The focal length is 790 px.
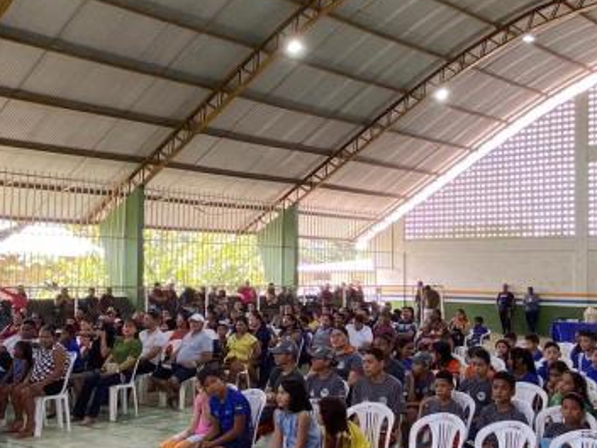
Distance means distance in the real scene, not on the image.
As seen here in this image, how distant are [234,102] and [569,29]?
351 inches

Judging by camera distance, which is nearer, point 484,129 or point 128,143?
point 128,143

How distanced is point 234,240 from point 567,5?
439 inches

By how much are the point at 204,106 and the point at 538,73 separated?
32.5ft

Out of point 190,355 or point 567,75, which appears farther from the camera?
point 567,75

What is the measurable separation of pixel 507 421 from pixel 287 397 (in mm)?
1572

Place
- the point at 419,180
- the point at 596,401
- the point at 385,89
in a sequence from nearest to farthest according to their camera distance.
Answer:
the point at 596,401 < the point at 385,89 < the point at 419,180

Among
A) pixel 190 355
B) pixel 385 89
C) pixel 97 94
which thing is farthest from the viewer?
pixel 385 89

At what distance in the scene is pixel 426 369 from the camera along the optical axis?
789 centimetres

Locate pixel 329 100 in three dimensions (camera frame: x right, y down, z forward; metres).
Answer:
(0.83, -3.18, 20.42)

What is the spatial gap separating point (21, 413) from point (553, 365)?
591 cm

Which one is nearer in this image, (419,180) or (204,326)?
(204,326)

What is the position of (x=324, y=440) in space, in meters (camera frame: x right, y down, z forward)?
(0.19, 1.52, 5.50)

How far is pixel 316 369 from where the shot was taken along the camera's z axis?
22.7 feet

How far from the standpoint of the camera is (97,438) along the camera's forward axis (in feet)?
29.0

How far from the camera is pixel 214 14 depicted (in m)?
16.4

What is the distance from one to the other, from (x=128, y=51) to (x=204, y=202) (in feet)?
21.3

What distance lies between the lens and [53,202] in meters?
19.2

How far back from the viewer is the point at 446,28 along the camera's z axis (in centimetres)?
1920

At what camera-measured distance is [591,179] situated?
2249 cm

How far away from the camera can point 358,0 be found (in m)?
17.2

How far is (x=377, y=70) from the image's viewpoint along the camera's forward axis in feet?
65.6

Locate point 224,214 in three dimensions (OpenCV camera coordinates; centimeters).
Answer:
(-212, -26, 2285)
